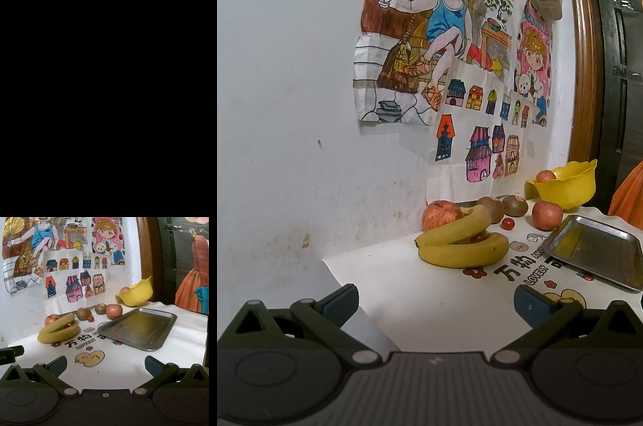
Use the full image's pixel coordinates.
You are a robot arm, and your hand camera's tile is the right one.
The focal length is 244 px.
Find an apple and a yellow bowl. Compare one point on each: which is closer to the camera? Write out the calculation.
Apple: pixel (439, 213), depth ≈ 36.2 cm
Yellow bowl: pixel (565, 190), depth ≈ 55.1 cm
Comparison: 36.2 < 55.1
Closer: apple
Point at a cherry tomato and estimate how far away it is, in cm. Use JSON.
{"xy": [507, 224], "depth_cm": 45.3}
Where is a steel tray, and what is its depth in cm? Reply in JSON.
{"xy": [598, 252], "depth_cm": 39.3}
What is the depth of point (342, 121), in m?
0.257
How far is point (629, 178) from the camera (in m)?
0.764
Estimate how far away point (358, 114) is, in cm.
26.6
